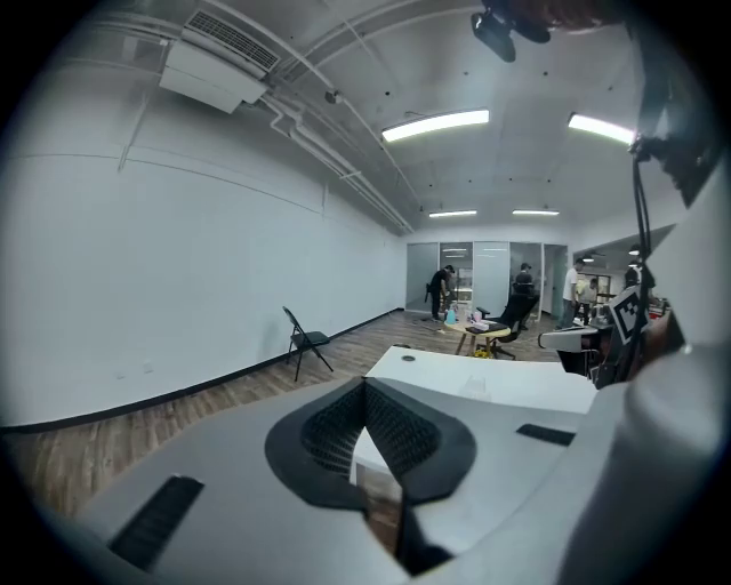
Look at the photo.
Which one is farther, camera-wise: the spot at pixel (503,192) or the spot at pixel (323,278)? spot at pixel (503,192)
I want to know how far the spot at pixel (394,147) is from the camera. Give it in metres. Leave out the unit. 2.77
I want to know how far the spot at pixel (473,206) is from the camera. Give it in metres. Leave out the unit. 4.52
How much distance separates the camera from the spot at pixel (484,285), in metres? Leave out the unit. 4.56
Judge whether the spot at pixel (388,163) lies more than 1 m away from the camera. yes
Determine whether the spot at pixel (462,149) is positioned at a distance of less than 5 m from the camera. yes
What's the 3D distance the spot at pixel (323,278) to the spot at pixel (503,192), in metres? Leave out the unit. 5.28
